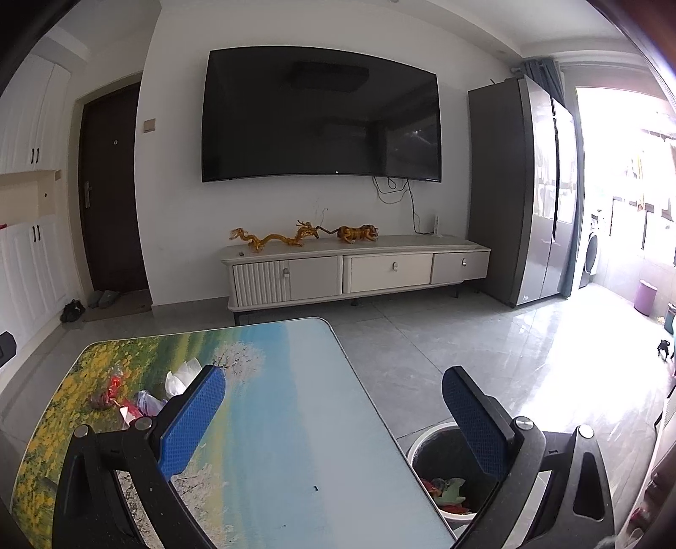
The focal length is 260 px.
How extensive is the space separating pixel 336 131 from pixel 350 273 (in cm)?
86.4

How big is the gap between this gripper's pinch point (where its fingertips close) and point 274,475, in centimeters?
19.1

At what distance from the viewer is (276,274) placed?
51.85 inches

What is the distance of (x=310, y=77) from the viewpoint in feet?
3.741

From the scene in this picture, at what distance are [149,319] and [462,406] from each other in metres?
1.908

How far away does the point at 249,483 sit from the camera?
209mm

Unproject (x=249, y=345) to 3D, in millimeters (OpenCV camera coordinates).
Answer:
(-152, 92, 448)

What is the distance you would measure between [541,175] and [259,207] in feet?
6.209

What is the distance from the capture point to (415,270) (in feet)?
5.159

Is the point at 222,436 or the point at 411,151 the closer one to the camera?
the point at 222,436

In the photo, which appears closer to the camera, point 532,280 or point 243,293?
point 243,293

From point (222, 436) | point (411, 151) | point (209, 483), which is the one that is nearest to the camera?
point (209, 483)

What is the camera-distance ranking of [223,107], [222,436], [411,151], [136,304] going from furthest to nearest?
[136,304] → [411,151] → [223,107] → [222,436]

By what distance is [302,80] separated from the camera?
1137 millimetres

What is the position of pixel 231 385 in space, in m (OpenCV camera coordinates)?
(-0.152, 0.136, 0.350)

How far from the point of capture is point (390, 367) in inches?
43.26

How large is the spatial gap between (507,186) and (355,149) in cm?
112.4

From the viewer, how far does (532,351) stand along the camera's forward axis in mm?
1115

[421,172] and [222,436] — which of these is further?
[421,172]

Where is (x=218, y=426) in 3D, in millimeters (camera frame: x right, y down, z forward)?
(-147, 168, 278)

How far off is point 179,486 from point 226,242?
144.1 cm

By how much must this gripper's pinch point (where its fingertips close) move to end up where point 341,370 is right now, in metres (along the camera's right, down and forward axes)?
(0.011, 0.082, 0.262)

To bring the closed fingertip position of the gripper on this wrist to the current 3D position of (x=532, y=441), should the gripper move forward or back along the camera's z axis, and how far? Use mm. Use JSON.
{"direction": "back", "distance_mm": 77}

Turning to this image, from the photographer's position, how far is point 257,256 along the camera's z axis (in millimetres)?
1256

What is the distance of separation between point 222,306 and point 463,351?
1463mm

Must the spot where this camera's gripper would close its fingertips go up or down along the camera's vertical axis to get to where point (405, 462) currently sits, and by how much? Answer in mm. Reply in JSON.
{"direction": "down", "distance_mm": 149}

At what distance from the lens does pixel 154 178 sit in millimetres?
1175
